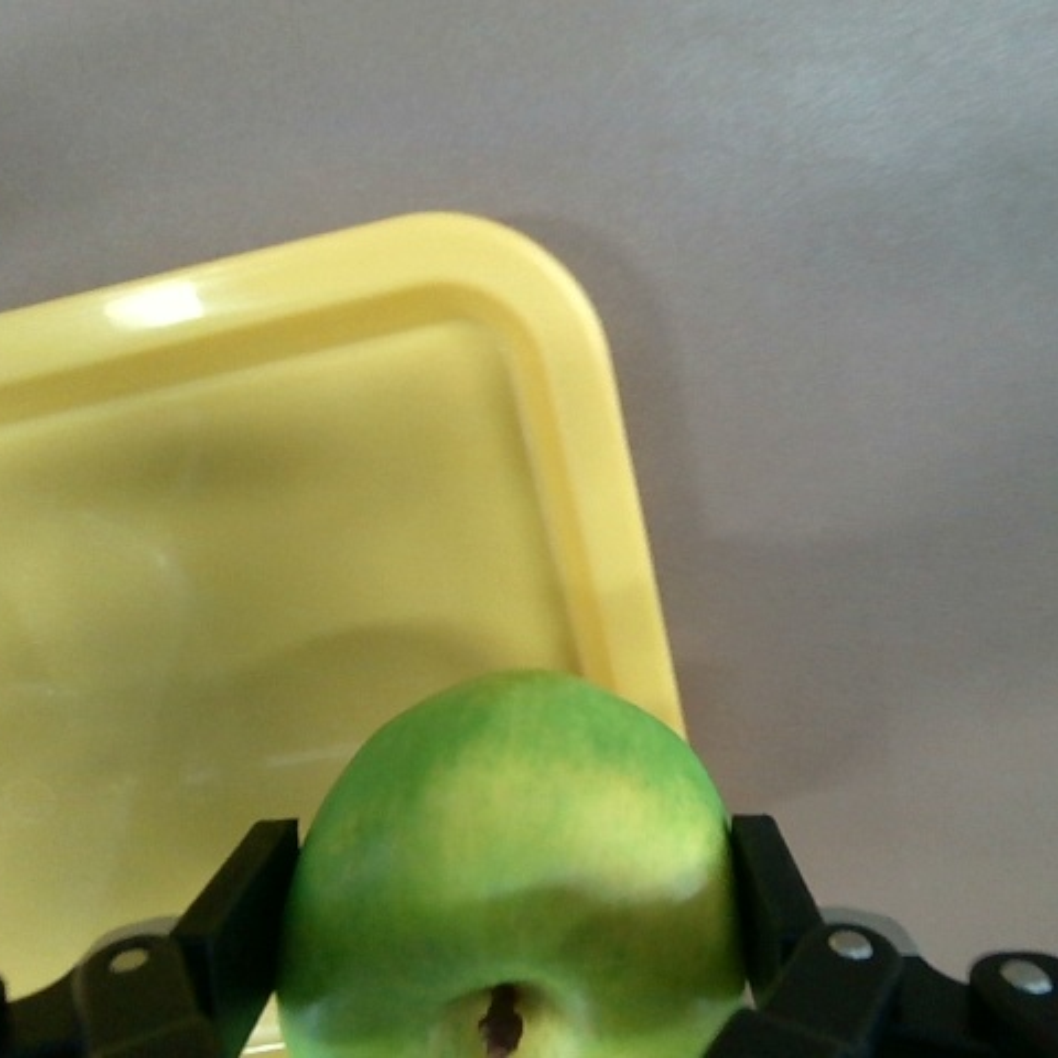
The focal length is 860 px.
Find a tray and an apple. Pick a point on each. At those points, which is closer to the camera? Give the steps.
Tray: at (192, 530), depth ≈ 22.4 cm
Apple: at (514, 851), depth ≈ 12.1 cm
Compare the depths: 12.1 < 22.4
Closer to the camera: apple
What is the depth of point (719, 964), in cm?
12.6
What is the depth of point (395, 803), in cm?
12.8
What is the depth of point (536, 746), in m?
0.132
